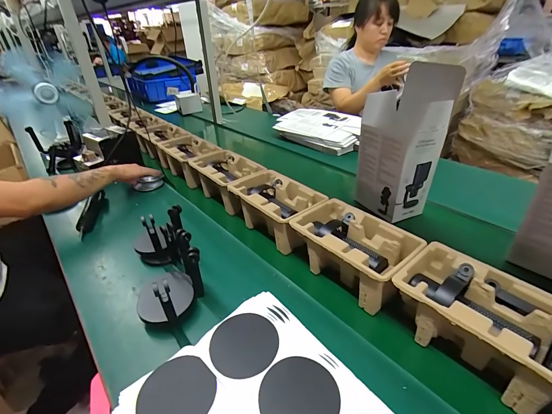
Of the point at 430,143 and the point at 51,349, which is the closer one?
the point at 430,143

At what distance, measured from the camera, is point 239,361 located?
0.392 metres

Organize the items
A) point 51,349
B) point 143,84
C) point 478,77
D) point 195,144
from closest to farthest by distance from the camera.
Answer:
point 195,144 < point 51,349 < point 478,77 < point 143,84

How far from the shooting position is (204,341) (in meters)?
0.423

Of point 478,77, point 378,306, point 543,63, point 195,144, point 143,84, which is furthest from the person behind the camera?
point 143,84

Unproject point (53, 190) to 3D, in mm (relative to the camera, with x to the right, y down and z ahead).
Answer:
(-552, -42, 732)

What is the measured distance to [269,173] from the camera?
0.801 meters

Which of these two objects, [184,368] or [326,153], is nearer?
[184,368]

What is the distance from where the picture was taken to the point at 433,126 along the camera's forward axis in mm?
653

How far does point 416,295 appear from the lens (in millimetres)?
436

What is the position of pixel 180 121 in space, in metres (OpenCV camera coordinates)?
(-0.593, -0.533, 1.837)

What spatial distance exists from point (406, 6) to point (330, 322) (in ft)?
6.985

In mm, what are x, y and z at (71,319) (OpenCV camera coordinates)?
(-560, 308, 810)

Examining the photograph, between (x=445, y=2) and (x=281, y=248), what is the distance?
6.393 feet

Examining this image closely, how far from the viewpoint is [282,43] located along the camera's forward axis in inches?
93.44

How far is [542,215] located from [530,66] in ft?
4.795

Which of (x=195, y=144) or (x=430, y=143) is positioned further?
(x=195, y=144)

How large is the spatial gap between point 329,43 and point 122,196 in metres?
1.654

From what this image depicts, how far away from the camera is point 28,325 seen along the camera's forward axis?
78.9 centimetres

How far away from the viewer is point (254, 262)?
0.660m

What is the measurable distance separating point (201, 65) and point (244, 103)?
56.6 centimetres

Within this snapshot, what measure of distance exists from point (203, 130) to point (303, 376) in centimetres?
179.4

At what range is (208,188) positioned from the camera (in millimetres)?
886
